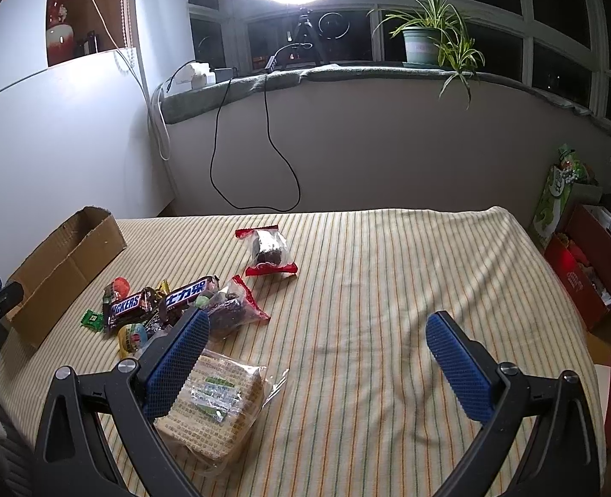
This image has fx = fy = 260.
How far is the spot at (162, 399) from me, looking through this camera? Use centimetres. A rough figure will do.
About 6 cm from the camera.
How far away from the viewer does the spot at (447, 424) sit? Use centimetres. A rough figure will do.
Approximately 14 cm.
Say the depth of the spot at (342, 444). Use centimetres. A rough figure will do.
That's 14 cm.
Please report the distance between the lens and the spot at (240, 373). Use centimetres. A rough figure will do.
17 cm.
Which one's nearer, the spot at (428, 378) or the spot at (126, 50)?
the spot at (428, 378)
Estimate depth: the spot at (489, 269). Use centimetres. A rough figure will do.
Looks like 23 cm.
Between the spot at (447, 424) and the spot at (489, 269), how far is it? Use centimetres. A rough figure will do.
Estimated: 17 cm.
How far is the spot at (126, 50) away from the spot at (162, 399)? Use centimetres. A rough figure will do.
roughly 81 cm
